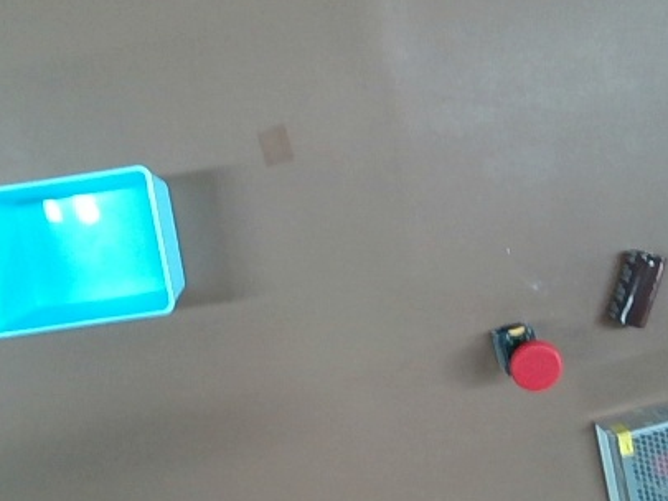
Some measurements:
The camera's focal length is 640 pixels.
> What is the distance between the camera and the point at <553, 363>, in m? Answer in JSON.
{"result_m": 0.470}
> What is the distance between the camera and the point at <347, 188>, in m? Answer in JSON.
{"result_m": 0.531}
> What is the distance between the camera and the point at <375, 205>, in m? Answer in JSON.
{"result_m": 0.532}
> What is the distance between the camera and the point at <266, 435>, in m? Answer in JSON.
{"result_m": 0.548}
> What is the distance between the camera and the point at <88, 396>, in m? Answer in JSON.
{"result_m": 0.544}
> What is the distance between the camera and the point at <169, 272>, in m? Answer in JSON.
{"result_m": 0.471}
